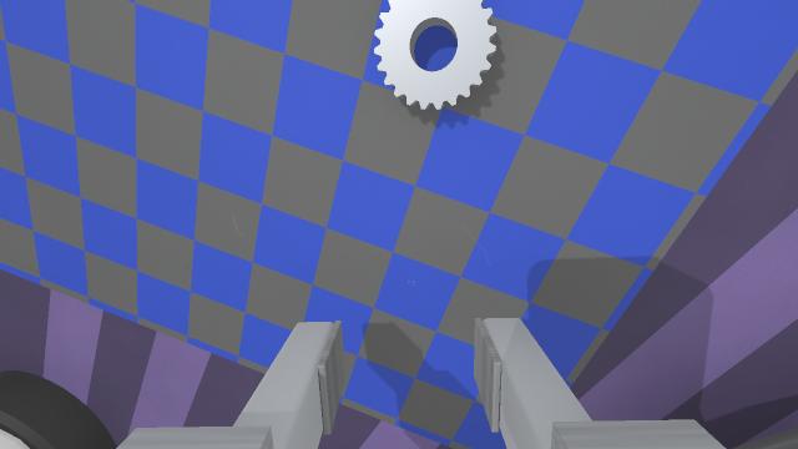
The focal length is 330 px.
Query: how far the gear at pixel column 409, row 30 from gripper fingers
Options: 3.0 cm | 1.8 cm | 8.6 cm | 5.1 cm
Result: 8.6 cm
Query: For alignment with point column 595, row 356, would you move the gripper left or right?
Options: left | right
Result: right
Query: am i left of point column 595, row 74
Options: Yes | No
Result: Yes
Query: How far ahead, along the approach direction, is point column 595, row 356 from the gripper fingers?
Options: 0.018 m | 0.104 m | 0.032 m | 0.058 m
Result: 0.018 m
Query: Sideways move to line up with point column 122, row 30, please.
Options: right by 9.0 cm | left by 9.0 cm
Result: left by 9.0 cm
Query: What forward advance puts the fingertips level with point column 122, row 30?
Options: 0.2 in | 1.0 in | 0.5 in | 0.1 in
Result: 1.0 in
